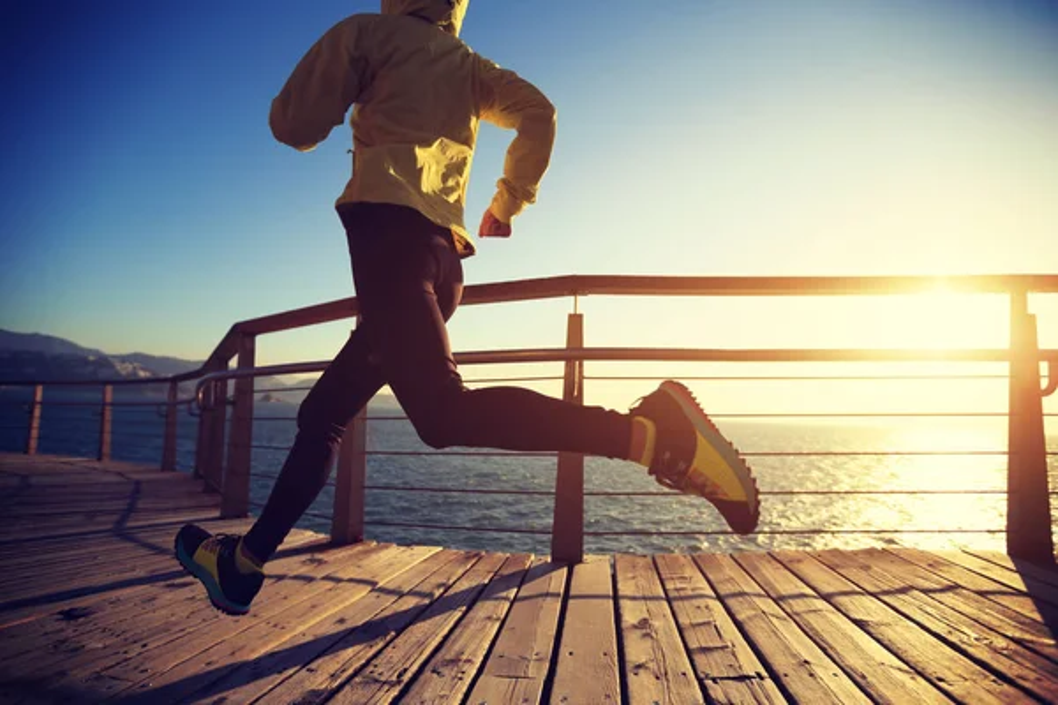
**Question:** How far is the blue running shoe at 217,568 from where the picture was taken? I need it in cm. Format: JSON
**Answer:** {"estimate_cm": 147.6}

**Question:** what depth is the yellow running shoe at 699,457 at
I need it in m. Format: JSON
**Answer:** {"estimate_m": 1.335}

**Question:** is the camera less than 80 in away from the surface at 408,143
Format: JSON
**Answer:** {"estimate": true}

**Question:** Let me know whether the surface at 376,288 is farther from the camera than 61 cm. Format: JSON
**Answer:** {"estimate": true}

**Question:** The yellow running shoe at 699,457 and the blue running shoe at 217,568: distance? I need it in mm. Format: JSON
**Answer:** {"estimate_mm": 1027}

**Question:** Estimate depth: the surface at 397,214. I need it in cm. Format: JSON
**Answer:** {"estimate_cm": 133.4}

